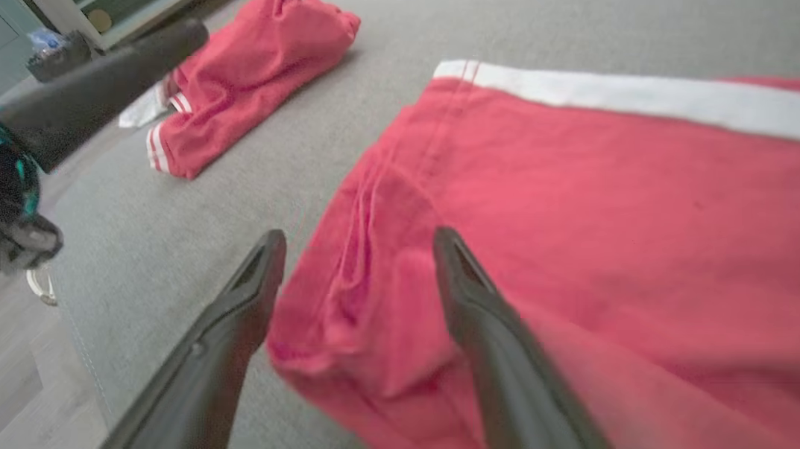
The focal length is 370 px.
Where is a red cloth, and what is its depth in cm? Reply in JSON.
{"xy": [285, 40], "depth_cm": 27.0}
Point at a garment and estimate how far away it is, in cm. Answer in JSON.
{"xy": [630, 189], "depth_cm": 11.1}
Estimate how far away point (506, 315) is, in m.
0.074
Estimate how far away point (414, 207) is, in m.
0.127
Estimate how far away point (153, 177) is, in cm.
30.7
